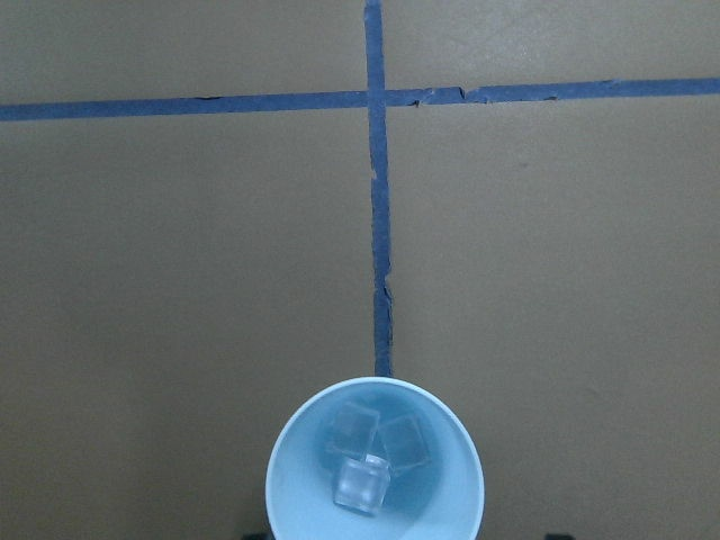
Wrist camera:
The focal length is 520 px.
### Where along the depth axis is the surface at column 314, row 244, counting from the camera, in inches?
About 11.0 inches

### Distance between the surface at column 314, row 244 and the surface at column 559, row 128 please
Answer in inches.
About 5.8 inches

### Estimate the camera's range to the surface at column 365, row 506. Answer in inches.
About 9.7 inches

### Find the distance between the surface at column 237, row 433 and the camera. Answer in inches.
About 10.5 inches

### How far does the surface at column 608, row 160 sit from the surface at column 293, row 262, in inches?
About 7.1 inches

### Tell me the distance from the viewpoint to the surface at column 559, row 128. Answer in inches.
About 11.2 inches

### If I'm looking through this camera, how far away is the surface at column 608, row 160, in inches?
About 11.1 inches

